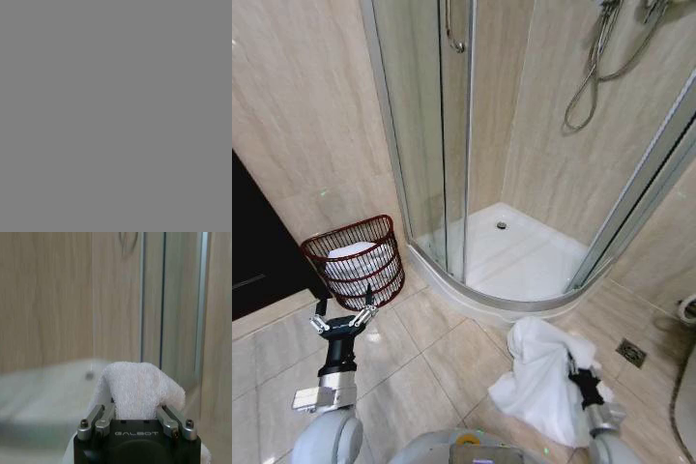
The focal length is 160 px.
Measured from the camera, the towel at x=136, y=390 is 7.3 in away.
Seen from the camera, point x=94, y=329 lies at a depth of 51.5 in.
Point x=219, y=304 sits 28.4 in from the camera.
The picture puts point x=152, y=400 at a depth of 6.9 in.
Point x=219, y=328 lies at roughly 28.7 in from the camera.
